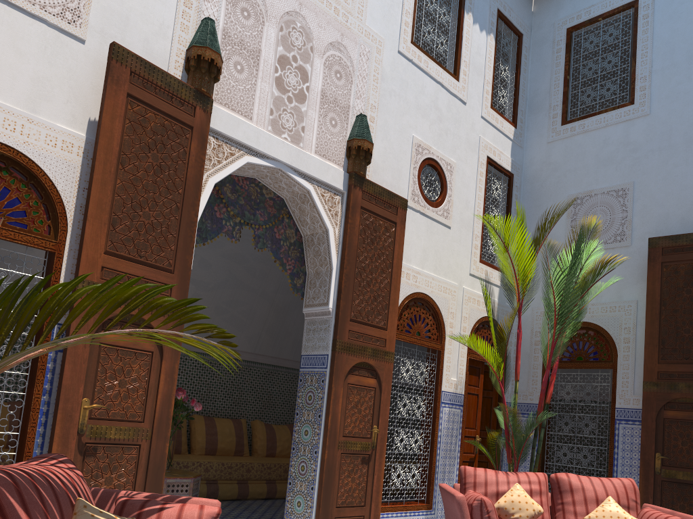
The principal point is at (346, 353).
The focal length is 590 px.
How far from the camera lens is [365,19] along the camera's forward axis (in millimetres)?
4138

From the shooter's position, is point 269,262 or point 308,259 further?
point 269,262

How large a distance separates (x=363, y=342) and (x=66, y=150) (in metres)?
2.07

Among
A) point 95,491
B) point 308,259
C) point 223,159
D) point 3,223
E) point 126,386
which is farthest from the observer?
point 308,259

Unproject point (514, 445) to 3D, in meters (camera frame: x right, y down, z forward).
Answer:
(1.16, 0.64, 4.09)

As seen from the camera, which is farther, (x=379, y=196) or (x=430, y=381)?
(x=430, y=381)

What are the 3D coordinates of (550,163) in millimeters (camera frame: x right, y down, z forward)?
(1889, -1753, 5487)

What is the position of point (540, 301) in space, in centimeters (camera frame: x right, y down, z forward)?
(175, -46, 535)

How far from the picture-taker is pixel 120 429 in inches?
110

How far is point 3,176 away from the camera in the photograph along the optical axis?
254 centimetres

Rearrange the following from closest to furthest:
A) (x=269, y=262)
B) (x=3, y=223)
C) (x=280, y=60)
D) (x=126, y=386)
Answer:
1. (x=3, y=223)
2. (x=126, y=386)
3. (x=280, y=60)
4. (x=269, y=262)

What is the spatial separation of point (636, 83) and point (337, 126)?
285 centimetres

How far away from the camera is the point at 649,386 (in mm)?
4474

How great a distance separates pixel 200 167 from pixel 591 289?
308cm

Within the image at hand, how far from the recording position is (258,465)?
543cm

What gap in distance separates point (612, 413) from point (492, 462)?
1.24 meters

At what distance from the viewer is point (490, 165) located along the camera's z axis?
5.33 metres

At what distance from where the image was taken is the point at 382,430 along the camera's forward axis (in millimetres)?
4103

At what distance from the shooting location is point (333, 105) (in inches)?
154

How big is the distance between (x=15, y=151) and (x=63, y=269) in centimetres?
53

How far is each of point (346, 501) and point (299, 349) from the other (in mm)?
3048

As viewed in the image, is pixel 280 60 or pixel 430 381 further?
pixel 430 381

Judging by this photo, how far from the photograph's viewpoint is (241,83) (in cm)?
339
